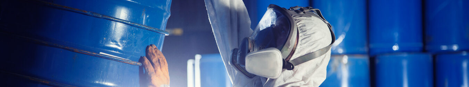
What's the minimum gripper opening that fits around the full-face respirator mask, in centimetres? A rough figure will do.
16 cm
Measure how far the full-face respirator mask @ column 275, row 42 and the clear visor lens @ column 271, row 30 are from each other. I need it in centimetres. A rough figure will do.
4 cm
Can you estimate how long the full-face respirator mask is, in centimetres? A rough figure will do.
27 cm
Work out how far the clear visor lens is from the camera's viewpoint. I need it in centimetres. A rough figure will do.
116 cm
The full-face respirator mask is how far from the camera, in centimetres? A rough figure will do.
114 cm
